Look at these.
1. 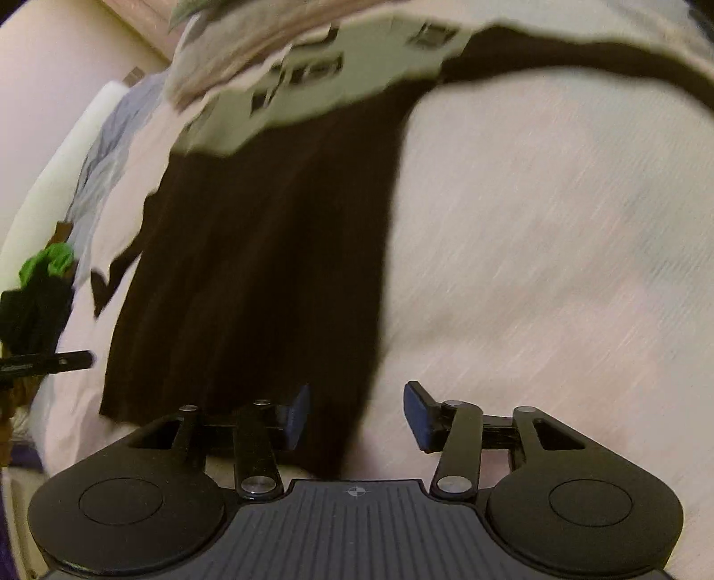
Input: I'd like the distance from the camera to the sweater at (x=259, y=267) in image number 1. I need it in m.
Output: 0.220
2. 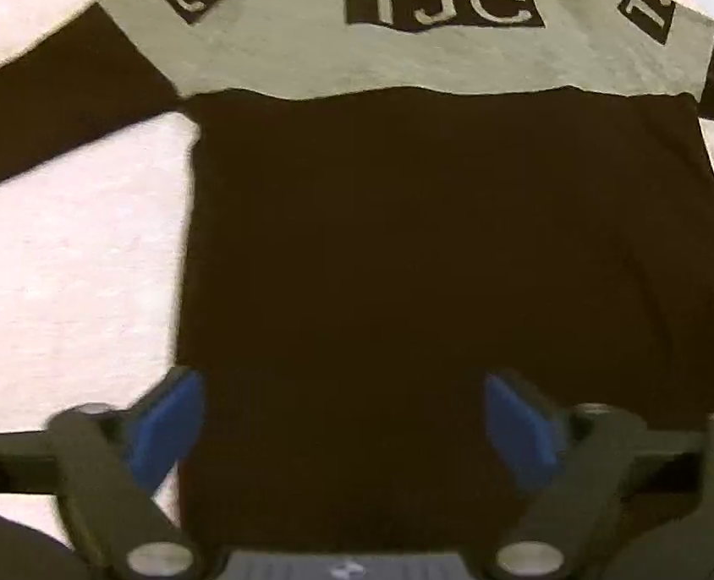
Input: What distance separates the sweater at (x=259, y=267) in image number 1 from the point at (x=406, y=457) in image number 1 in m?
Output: 0.151
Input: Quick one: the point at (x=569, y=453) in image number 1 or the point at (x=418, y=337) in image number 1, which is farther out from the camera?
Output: point at (x=418, y=337) in image number 1
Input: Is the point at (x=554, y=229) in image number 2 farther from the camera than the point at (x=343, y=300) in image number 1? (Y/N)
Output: Y.
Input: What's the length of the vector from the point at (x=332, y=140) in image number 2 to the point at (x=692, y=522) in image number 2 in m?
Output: 0.378
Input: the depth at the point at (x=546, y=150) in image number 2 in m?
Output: 0.425
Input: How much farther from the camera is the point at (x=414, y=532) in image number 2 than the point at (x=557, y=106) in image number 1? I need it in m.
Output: 0.164
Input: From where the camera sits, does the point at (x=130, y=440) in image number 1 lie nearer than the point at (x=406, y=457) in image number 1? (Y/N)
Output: Y.
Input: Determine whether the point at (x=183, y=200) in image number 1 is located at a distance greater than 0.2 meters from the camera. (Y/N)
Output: Y.
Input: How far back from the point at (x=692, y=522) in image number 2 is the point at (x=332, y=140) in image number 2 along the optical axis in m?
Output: 0.351
